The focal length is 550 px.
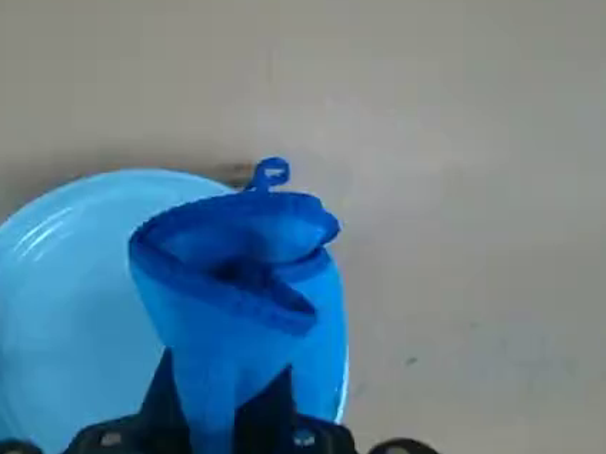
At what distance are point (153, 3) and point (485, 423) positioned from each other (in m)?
0.294

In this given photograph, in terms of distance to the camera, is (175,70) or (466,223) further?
(466,223)

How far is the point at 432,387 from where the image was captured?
1.044 ft

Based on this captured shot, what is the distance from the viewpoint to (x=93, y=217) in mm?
271

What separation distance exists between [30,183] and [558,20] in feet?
0.979

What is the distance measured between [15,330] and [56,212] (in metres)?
0.066

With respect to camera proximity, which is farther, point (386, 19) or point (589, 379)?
point (589, 379)

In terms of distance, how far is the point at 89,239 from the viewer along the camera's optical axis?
27.4 centimetres

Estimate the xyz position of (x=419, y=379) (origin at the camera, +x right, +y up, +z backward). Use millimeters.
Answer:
(64, -84, -317)

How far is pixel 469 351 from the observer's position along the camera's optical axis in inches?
12.60

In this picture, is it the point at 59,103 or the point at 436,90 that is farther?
the point at 436,90

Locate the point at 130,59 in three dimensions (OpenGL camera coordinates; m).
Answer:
(-0.089, 0.087, -0.276)

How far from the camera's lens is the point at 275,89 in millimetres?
290

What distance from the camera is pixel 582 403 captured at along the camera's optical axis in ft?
1.095

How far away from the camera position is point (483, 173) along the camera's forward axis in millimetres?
312

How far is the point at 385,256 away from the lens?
1.008ft

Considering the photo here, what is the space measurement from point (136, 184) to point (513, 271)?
0.212 m

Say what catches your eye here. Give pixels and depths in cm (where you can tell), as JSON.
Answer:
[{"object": "deep blue cloth", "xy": [229, 283]}, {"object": "light sky-blue plastic plate", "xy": [45, 320], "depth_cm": 27.4}]
